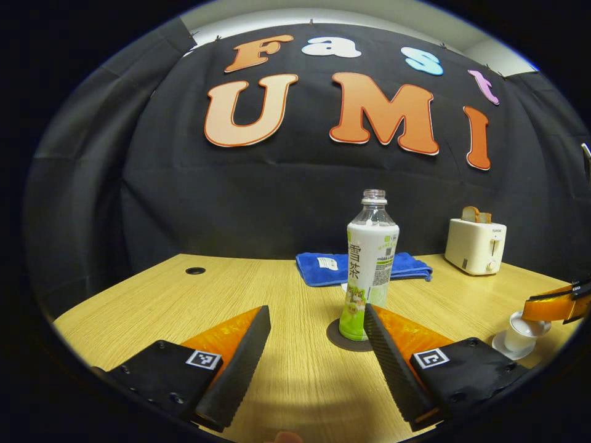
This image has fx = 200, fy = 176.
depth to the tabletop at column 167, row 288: 12.0 inches.
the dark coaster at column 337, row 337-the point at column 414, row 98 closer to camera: The dark coaster at column 337, row 337.
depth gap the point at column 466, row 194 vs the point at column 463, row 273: 3.8 inches.
